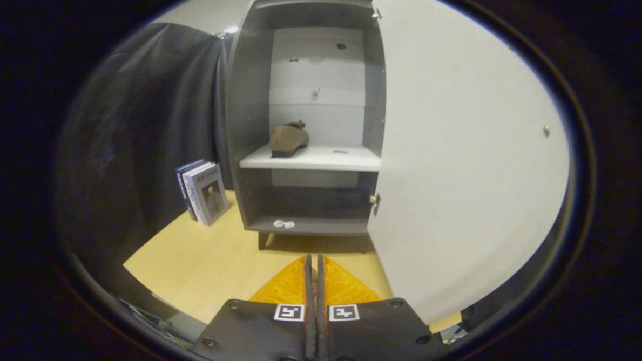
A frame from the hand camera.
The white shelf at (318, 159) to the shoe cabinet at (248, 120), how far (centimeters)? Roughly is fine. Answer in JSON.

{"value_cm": 21}

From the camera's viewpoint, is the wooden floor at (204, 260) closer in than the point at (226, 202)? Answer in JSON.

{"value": true}

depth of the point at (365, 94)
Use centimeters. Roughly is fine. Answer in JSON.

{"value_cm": 54}

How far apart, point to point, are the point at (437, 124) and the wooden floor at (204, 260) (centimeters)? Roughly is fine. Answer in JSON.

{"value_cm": 67}

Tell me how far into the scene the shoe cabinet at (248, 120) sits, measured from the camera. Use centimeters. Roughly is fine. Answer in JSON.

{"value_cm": 40}

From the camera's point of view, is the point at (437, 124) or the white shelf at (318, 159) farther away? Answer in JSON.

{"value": "white shelf at (318, 159)"}

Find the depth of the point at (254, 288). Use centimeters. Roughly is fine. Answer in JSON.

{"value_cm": 35}

